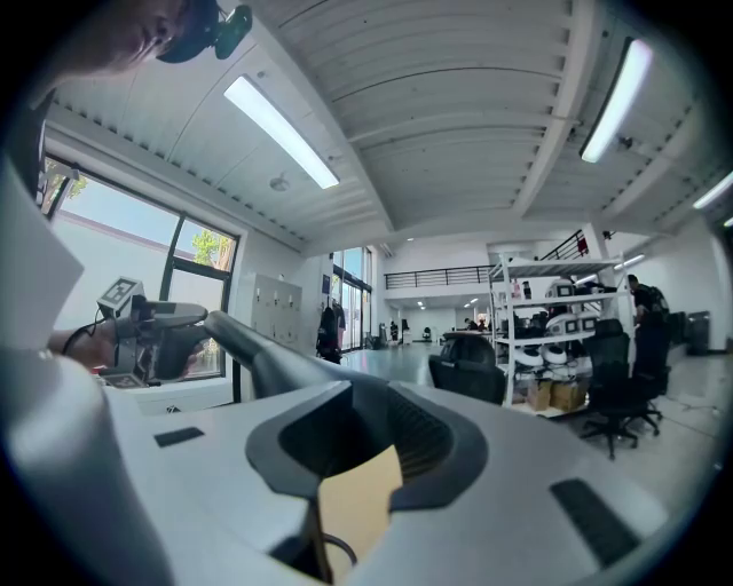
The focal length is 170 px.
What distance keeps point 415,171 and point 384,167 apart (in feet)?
1.123

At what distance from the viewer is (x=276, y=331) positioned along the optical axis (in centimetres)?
217.6

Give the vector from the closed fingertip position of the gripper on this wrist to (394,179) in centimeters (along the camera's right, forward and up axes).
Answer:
(31.3, 163.8, 142.6)

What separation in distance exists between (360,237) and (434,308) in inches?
141.50

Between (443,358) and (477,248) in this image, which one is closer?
(443,358)

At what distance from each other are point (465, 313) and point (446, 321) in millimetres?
755

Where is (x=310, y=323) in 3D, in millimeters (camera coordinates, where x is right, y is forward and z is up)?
(-1189, 3470, -530)

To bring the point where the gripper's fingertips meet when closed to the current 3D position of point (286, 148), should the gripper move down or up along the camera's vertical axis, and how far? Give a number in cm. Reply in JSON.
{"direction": "up", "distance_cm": 119.3}

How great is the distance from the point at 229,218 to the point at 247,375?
218.6cm

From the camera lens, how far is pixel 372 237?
8.694 feet

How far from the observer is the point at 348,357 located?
4.227m

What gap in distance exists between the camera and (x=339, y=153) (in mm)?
1407

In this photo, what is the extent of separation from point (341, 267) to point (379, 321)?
1832 millimetres

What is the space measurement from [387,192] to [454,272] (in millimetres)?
3478

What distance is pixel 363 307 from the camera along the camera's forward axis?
15.752 ft

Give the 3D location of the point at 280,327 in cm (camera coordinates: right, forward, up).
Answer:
(-122.8, 223.6, -41.9)

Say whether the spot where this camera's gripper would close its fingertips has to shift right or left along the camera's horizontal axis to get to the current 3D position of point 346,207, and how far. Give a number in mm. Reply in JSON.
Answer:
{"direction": "left", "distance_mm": 303}

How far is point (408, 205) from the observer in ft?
7.178

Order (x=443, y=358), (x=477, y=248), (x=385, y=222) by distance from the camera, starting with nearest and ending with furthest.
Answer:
(x=443, y=358) → (x=385, y=222) → (x=477, y=248)

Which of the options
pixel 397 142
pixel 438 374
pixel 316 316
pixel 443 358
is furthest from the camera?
pixel 316 316

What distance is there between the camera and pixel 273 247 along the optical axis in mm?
2675

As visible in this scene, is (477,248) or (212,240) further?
(477,248)

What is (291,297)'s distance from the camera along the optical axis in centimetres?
248.3

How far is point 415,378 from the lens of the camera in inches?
128.00

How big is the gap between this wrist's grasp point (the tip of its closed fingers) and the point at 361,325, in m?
4.714

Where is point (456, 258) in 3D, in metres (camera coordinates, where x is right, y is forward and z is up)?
(2.571, 4.628, 1.163)
